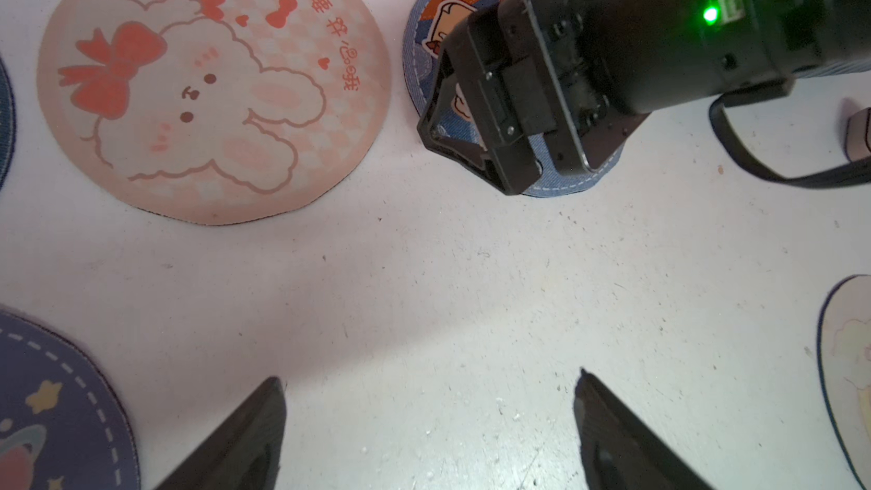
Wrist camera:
By how much should the gripper move forward to bring its tips level with the blue coaster at 29,448 (cm)? Answer in a sentence.
Answer:
The forward distance from the fingertips along the tool axis to the blue coaster at 29,448 is 1.9 centimetres.
The blue coaster at 29,448, relative to the gripper: left side or right side? Answer in a sentence.
Answer:
The side of the gripper that the blue coaster at 29,448 is on is the left.
How far do you have to raise or lower the gripper, in its own frame, to point straight at the blue coaster at 29,448 (cm)? Answer in a sentence.
Answer:
Aligning the fingers with the blue coaster at 29,448, as seen in the wrist camera, takes a vertical move of 5.6 centimetres down.
